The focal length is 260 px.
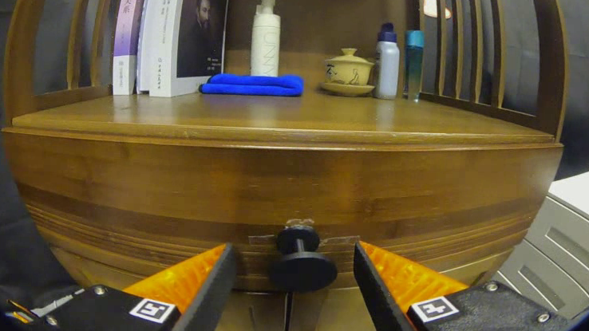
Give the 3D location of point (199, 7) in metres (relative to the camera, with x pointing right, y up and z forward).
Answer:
(-0.130, 0.240, 0.273)

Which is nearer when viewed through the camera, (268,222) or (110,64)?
(268,222)

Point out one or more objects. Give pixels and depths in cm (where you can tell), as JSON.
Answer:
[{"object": "white pump bottle", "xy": [266, 35], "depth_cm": 32.8}, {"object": "tabletop", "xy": [334, 120]}, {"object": "teal bottle", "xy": [413, 59], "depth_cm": 37.2}, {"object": "wooden cabinet", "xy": [287, 175], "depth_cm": 14.0}, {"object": "folded blue cloth", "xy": [252, 85], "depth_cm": 30.9}, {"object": "lidded cup", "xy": [349, 71], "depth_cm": 33.8}]

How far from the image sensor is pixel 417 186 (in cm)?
15.0

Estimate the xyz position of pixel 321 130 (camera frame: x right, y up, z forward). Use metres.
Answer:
(0.015, 0.022, 0.141)

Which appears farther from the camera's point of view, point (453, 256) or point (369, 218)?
point (453, 256)

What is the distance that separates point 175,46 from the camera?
25.4 centimetres

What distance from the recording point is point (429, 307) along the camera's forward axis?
68 millimetres

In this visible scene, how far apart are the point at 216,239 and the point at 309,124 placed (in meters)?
0.099

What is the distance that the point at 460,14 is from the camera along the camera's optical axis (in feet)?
0.930

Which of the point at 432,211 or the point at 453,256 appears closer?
the point at 432,211

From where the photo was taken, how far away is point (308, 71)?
1.472 feet

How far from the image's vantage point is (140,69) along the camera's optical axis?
275mm

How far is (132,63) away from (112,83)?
0.046 m

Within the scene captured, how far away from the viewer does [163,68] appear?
257 mm

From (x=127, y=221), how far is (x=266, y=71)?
293 millimetres

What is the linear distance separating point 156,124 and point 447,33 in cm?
46.1

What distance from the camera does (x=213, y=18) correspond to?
322 millimetres
